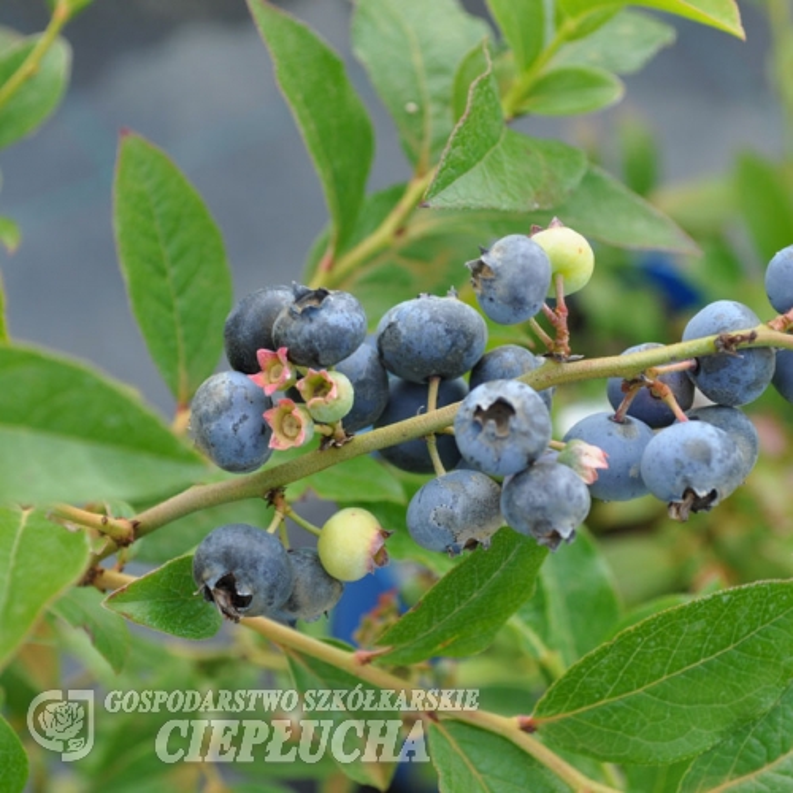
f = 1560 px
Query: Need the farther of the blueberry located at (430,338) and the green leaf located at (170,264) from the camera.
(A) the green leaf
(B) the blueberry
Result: A
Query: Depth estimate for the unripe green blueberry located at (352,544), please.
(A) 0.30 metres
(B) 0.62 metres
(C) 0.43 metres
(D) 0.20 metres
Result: D
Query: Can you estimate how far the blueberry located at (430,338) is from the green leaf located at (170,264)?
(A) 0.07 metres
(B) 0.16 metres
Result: A
